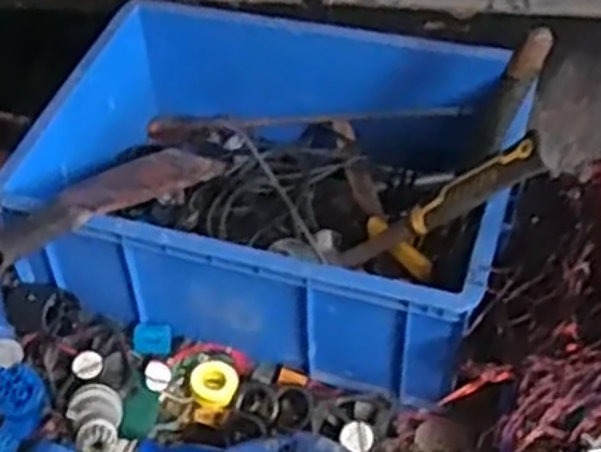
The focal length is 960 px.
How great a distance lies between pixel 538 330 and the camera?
0.828 meters

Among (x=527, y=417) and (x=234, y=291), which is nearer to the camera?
(x=527, y=417)

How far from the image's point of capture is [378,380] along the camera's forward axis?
0.933 m

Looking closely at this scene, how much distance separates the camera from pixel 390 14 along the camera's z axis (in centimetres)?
113.7

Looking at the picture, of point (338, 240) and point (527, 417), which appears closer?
point (527, 417)

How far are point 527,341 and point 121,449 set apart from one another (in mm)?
378

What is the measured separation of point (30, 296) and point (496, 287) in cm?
48.2

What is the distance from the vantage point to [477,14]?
1.105 m

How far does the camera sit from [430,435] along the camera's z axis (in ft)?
3.069

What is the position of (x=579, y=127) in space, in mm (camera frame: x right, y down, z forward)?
(405, -142, 1448)

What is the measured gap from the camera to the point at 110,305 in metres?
0.997

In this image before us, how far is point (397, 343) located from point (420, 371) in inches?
2.22

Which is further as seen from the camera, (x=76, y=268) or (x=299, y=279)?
(x=76, y=268)

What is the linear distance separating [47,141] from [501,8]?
0.523 metres

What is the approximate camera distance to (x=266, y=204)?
3.634 ft

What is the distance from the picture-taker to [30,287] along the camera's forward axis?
0.999 metres

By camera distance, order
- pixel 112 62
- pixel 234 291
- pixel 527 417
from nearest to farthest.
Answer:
pixel 527 417
pixel 234 291
pixel 112 62

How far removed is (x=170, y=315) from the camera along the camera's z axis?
99.0 centimetres

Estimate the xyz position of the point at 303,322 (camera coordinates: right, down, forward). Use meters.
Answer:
(0.003, 0.095, 0.943)

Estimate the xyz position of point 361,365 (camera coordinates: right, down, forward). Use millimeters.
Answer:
(58, 136, 938)

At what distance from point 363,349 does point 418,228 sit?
0.416ft

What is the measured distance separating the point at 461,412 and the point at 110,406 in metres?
0.341

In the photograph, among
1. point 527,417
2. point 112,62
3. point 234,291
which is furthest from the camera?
point 112,62
